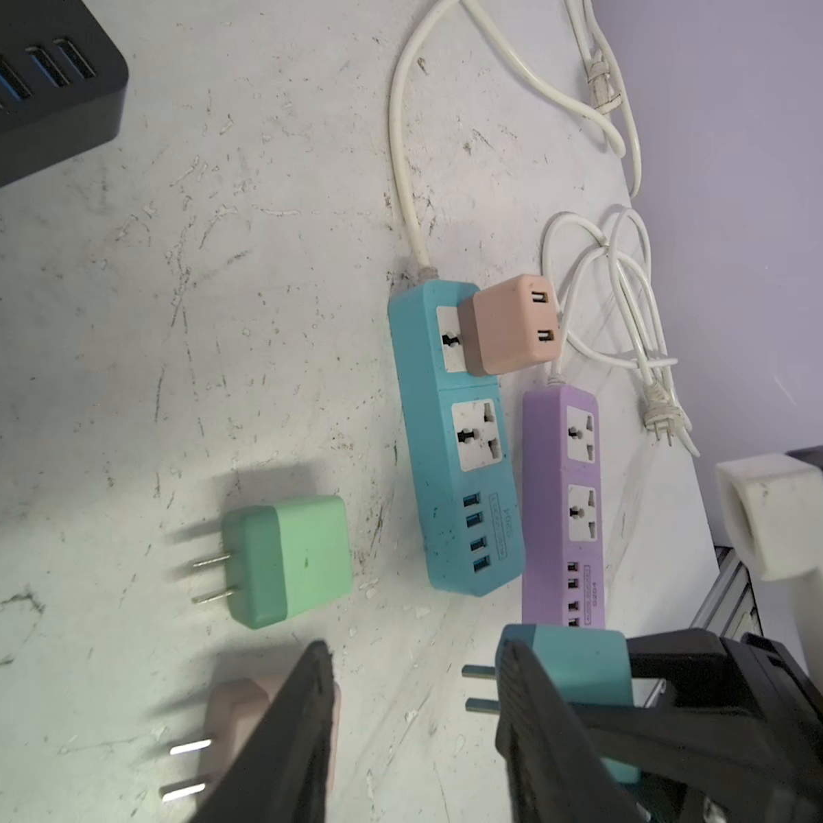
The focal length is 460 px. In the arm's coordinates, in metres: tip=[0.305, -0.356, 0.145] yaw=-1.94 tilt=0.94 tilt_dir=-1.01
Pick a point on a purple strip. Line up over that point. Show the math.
Purple strip: at (560, 499)
Where the gripper would land: (242, 606)
Offset right in the picture ≈ 0.196 m
Offset up in the picture ≈ 0.043 m
Picture right, in the arm's axes = (cos(yaw), sin(yaw)) = (cos(-1.94), sin(-1.94)) = (-0.361, -0.933)
Picture up, in the arm's axes = (-sin(yaw), cos(yaw)) = (0.933, -0.361)
Move = offset right × picture right + offset up × picture up = 0.196 × (-0.361, -0.933) + 0.043 × (0.933, -0.361) = (-0.031, -0.198) m
Goal = tip + move = (0.305, -0.356) + (-0.031, -0.198) = (0.274, -0.554) m
Length of the move = √((-0.031)² + (-0.198)²) = 0.200 m
Lined up already (within 0.02 m)? 0.200 ≥ 0.02, so no
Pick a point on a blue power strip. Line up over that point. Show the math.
Blue power strip: at (446, 499)
Where the gripper would land: (242, 606)
Offset right in the picture ≈ 0.100 m
Offset up in the picture ≈ 0.040 m
Picture right, in the arm's axes = (cos(yaw), sin(yaw)) = (cos(-1.94), sin(-1.94)) = (-0.361, -0.933)
Picture up, in the arm's axes = (-sin(yaw), cos(yaw)) = (0.933, -0.361)
Move = offset right × picture right + offset up × picture up = 0.100 × (-0.361, -0.933) + 0.040 × (0.933, -0.361) = (0.001, -0.108) m
Goal = tip + move = (0.305, -0.356) + (0.001, -0.108) = (0.306, -0.464) m
Length of the move = √(0.001² + (-0.108)²) = 0.108 m
Lined up already (within 0.02 m)? 0.108 ≥ 0.02, so no
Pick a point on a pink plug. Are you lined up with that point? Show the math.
Pink plug: at (511, 325)
Where the gripper would land: (242, 606)
Offset right in the picture ≈ 0.104 m
Offset up in the picture ≈ 0.116 m
Picture right, in the arm's axes = (cos(yaw), sin(yaw)) = (cos(-1.94), sin(-1.94)) = (-0.361, -0.933)
Picture up, in the arm's axes = (-sin(yaw), cos(yaw)) = (0.933, -0.361)
Move = offset right × picture right + offset up × picture up = 0.104 × (-0.361, -0.933) + 0.116 × (0.933, -0.361) = (0.071, -0.139) m
Goal = tip + move = (0.305, -0.356) + (0.071, -0.139) = (0.376, -0.495) m
Length of the move = √(0.071² + (-0.139)²) = 0.156 m
Lined up (within 0.02 m)? 0.156 ≥ 0.02, so no
